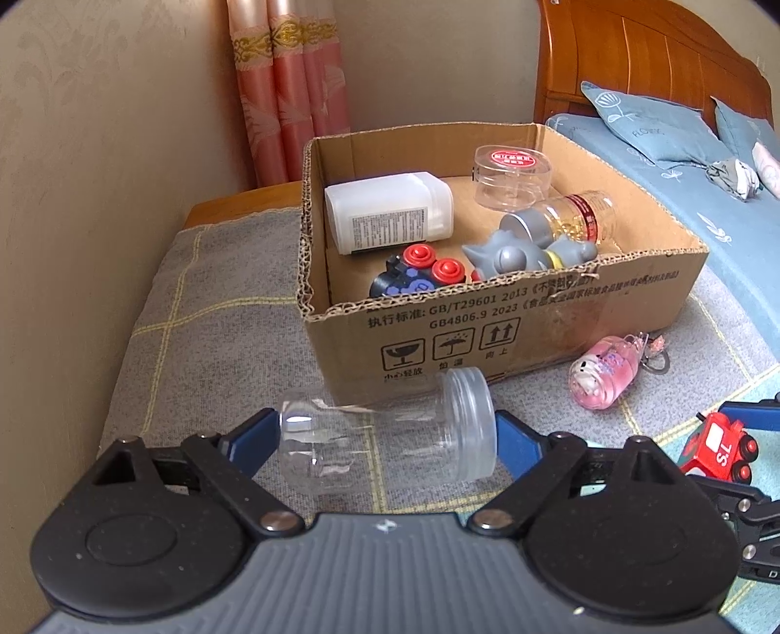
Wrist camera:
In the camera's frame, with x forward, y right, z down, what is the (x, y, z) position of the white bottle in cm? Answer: (23.4, 0.4, -7.6)
